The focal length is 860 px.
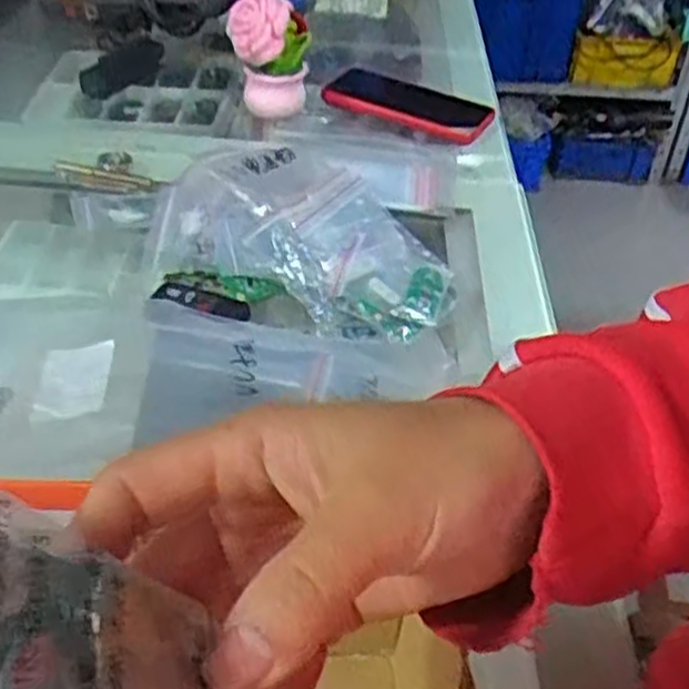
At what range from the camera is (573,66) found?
2.18 meters

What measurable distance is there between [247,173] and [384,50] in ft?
3.00

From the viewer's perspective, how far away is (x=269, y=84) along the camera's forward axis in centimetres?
74.1

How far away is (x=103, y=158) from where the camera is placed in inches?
26.32

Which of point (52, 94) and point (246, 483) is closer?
point (246, 483)

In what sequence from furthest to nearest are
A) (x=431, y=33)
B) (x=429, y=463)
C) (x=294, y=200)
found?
1. (x=431, y=33)
2. (x=294, y=200)
3. (x=429, y=463)

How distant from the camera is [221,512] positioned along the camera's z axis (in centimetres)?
21.4

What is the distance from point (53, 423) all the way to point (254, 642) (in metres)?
0.27

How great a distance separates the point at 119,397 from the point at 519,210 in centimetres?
43.1

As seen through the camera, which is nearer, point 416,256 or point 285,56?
point 416,256

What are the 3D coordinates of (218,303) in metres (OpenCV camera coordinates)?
(-0.079, -0.026, 0.536)

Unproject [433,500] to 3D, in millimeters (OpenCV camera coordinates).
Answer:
(20, 36, 195)

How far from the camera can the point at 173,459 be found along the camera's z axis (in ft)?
0.67

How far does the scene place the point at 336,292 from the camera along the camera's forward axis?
0.56m

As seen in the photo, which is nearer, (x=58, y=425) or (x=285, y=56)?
(x=58, y=425)

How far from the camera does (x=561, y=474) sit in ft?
0.70

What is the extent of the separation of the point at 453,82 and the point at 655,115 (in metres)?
1.13

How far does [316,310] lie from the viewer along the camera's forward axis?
1.814 ft

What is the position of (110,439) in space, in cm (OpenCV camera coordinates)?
(-11.5, 4.7, 41.9)

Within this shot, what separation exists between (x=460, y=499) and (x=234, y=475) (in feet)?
0.18

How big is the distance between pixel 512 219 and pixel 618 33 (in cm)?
172.2

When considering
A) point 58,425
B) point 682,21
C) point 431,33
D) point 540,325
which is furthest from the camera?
point 682,21

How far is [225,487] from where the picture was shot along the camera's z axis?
207mm
